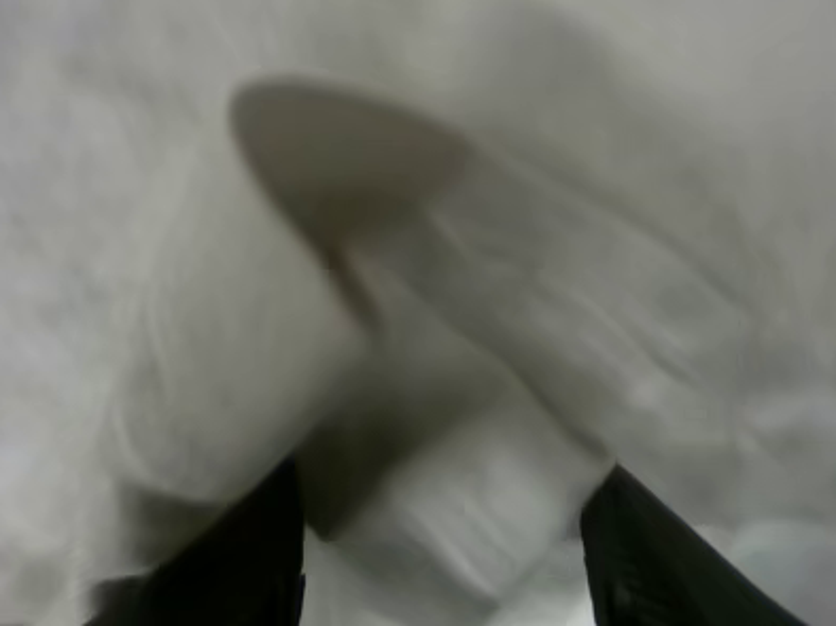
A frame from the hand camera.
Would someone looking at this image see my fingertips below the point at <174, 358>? yes
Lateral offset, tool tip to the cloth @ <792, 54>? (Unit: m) right by 0.037
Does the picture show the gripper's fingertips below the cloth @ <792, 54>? yes
